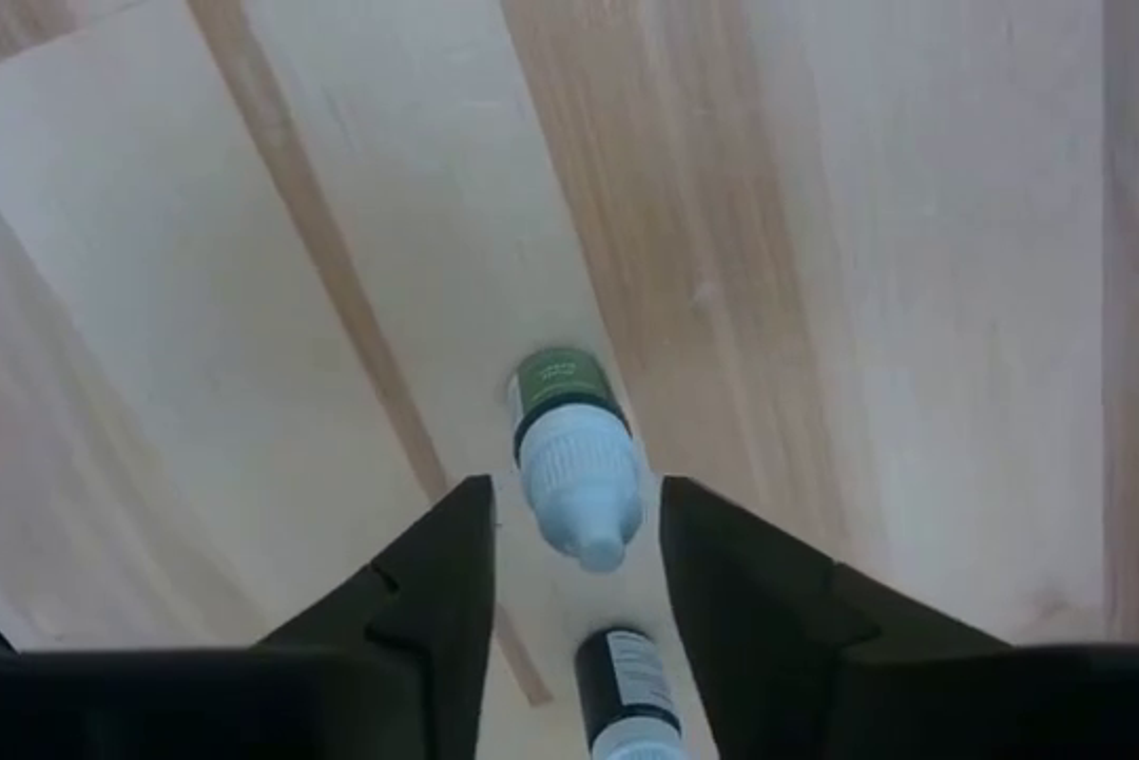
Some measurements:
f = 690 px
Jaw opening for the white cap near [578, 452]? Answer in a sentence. To grasp the white cap near [578, 452], the gripper must open about 17 millimeters.
